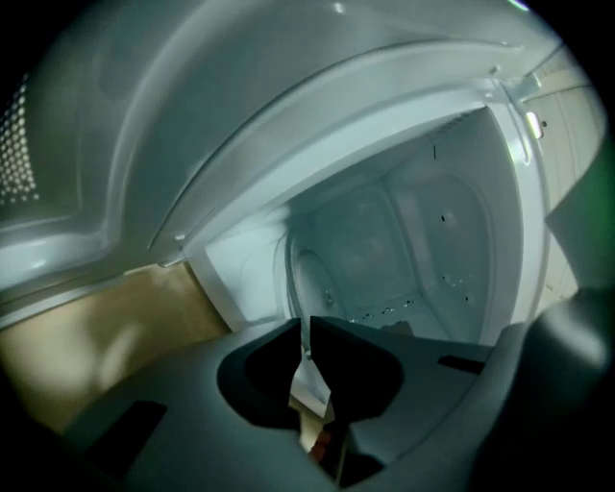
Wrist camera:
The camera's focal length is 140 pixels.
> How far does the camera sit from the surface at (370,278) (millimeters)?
Roughly 300 mm.
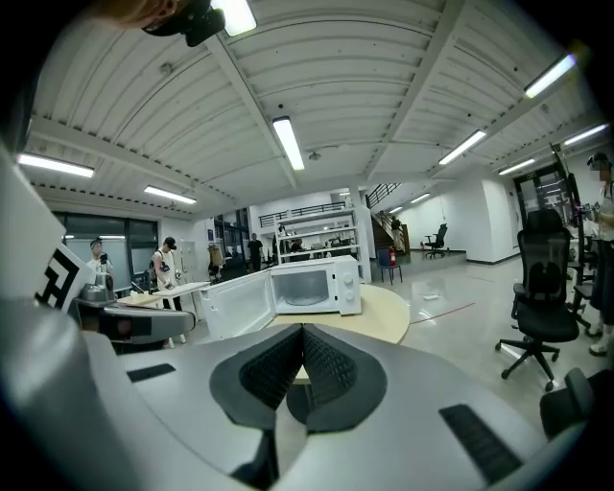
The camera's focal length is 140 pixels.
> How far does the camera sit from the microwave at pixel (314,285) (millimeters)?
Roughly 904 mm.
